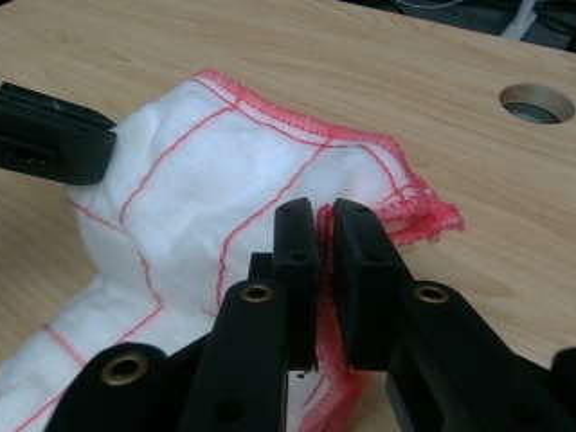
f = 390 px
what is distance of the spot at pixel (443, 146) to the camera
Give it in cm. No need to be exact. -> approx. 26 cm
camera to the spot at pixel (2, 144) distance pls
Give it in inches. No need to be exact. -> approx. 5 in
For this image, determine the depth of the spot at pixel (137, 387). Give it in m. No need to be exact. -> approx. 0.05 m
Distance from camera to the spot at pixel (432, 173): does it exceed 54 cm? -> no
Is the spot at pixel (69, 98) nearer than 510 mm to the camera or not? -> yes
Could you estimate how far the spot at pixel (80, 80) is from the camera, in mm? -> approx. 333 mm
